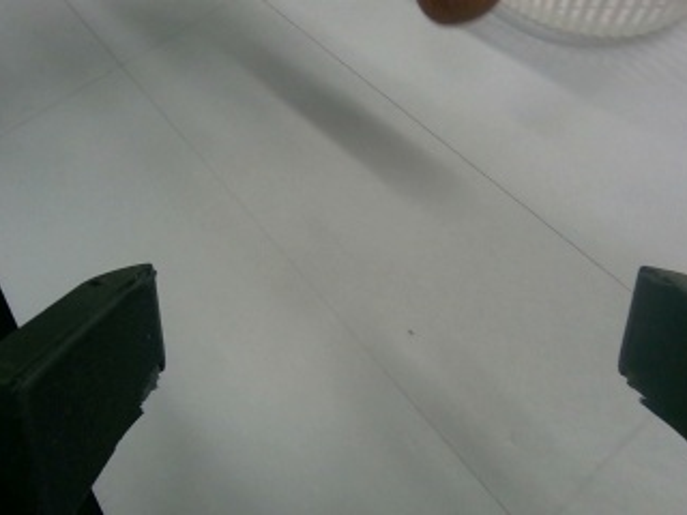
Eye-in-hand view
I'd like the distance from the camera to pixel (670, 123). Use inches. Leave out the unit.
8.3
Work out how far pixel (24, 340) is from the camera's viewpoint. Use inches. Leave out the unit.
2.5
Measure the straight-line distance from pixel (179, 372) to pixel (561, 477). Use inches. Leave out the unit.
5.7
